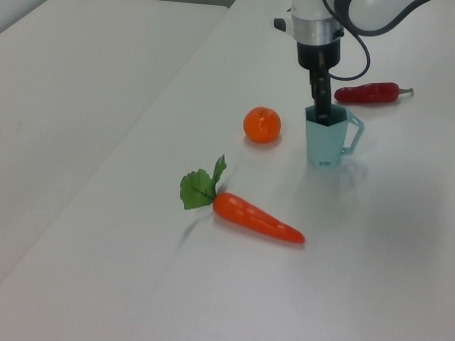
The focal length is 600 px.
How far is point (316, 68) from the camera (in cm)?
103.7
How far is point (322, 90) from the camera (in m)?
1.034
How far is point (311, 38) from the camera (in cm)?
99.5
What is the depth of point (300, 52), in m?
1.041
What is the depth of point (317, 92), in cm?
103.3
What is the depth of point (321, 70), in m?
1.037
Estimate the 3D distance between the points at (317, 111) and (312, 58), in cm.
9.6
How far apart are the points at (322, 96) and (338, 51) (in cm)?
8.1
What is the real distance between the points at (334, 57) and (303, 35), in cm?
7.4
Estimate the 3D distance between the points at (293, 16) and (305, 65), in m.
0.092
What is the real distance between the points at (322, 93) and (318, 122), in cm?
9.2
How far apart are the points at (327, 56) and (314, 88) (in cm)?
7.4
